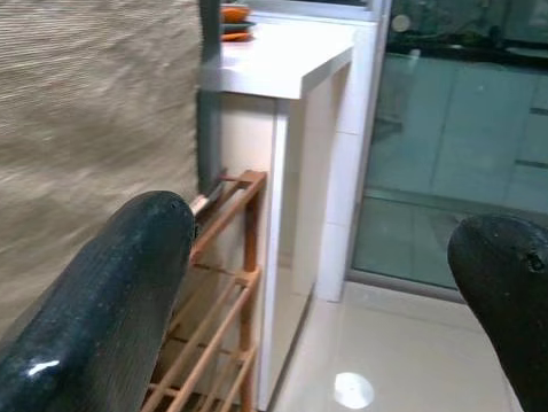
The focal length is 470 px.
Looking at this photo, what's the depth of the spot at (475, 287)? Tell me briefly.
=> It's about 3.6 in away.
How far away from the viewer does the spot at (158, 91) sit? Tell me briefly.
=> Estimated at 15.8 in.
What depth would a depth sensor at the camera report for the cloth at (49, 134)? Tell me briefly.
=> I'd estimate 11.6 in.
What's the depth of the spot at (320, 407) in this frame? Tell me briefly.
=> 39.1 in, roughly.
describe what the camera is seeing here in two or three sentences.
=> two dark gripper fingers frame a slightly blurry indoor view. a beige textured surface fills the left side, with a brown slatted rack and a white-topped counter next to it. on the right there's a glass panel over a shiny pale floor.
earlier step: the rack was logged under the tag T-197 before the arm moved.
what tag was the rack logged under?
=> tag T-197
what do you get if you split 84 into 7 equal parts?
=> each part is 12.
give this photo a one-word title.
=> indoors
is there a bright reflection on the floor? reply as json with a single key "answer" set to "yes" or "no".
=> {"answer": "yes"}
